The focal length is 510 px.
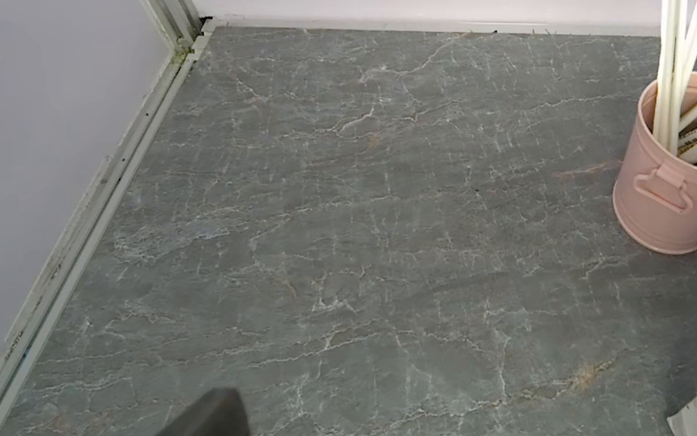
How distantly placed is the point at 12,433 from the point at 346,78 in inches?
14.70

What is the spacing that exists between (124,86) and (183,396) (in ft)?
1.139

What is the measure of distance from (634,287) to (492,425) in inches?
5.99

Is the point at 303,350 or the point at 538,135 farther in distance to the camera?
the point at 538,135

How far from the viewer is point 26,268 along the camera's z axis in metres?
0.565

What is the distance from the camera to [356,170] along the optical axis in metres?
0.511

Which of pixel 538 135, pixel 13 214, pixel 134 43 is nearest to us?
pixel 538 135

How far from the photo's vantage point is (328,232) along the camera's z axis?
19.04 inches

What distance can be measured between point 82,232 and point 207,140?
0.428 feet

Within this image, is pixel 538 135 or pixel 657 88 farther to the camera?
pixel 538 135

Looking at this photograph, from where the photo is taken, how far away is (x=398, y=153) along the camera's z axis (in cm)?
50.9

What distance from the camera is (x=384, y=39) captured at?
1.951 feet

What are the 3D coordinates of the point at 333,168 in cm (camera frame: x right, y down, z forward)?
(-1.0, -4.7, 51.8)

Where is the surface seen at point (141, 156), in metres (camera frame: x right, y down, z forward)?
(-0.195, -0.064, 0.578)

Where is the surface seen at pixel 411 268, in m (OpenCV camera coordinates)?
(0.057, 0.038, 0.448)

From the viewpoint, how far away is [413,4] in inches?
23.66

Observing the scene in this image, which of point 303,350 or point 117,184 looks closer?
point 303,350

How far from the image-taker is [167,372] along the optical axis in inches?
17.99

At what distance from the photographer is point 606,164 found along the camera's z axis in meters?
0.447

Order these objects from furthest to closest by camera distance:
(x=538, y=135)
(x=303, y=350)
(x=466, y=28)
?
(x=466, y=28) > (x=538, y=135) > (x=303, y=350)

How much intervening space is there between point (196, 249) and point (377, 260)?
0.160 metres

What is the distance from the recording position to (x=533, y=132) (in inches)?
19.06

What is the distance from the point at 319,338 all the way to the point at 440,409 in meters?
0.108
